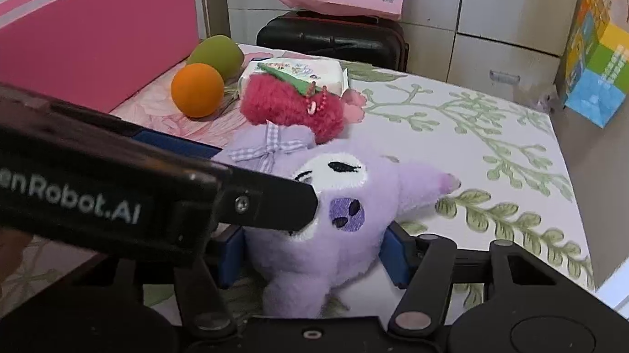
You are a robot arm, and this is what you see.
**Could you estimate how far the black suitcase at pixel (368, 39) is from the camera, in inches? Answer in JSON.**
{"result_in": 29.3}

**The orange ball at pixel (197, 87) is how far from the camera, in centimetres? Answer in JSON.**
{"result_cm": 23.3}

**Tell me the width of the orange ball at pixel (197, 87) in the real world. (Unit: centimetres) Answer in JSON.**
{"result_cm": 4.0}

